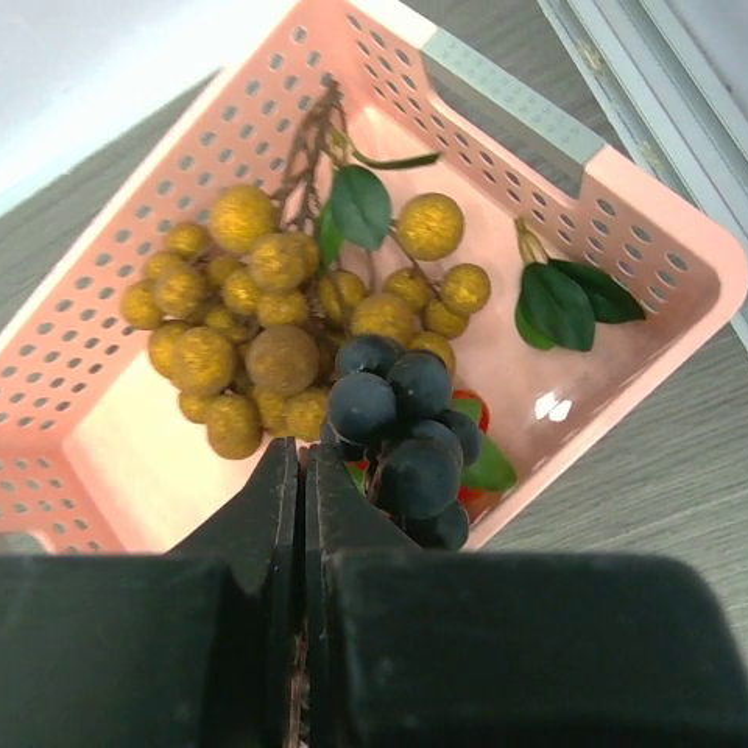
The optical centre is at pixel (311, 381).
Prompt: Estimate where the green leaf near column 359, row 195 is relative to the camera in 3D, returning x, y, z in cm with axes x right, y down, z forward.
Response: (2.0, -7.9, 26.0)

